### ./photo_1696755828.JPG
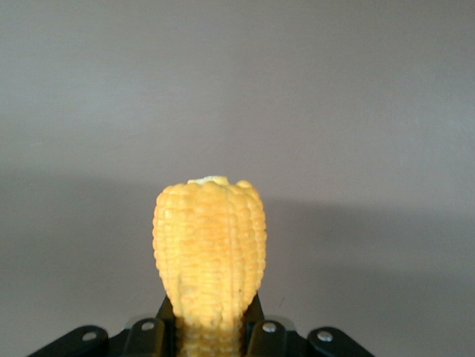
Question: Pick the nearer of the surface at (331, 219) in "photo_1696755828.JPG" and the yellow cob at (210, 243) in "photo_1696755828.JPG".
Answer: The yellow cob at (210, 243) in "photo_1696755828.JPG" is nearer the lens.

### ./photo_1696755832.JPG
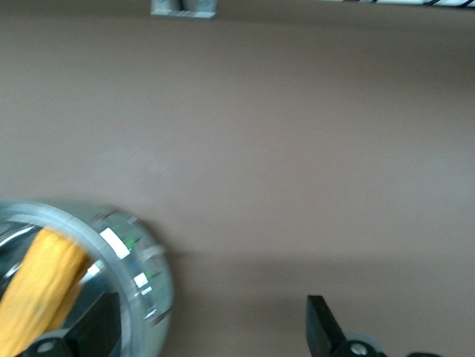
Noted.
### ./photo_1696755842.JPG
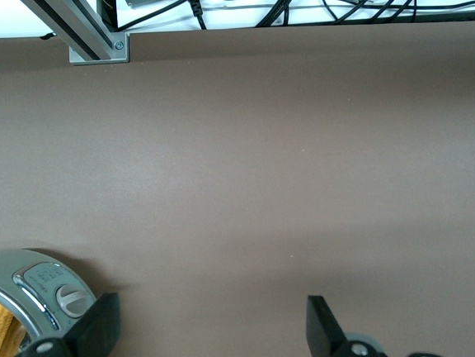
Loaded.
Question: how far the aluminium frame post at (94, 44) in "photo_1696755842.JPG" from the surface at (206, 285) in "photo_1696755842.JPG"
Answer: I'd say 341 millimetres.

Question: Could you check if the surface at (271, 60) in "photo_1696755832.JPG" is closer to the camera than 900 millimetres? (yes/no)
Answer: Yes

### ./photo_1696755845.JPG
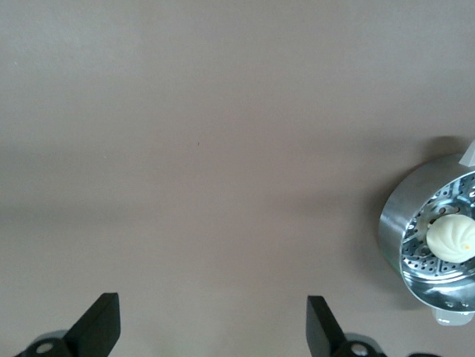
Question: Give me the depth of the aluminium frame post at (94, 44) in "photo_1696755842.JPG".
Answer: The camera is 396 millimetres from the aluminium frame post at (94, 44) in "photo_1696755842.JPG".

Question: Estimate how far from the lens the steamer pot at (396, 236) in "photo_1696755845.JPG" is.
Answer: Around 467 millimetres.

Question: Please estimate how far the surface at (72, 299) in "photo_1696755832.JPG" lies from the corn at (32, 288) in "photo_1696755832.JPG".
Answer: Around 54 millimetres, point to point.

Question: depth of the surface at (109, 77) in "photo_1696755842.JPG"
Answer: Looks like 450 millimetres.

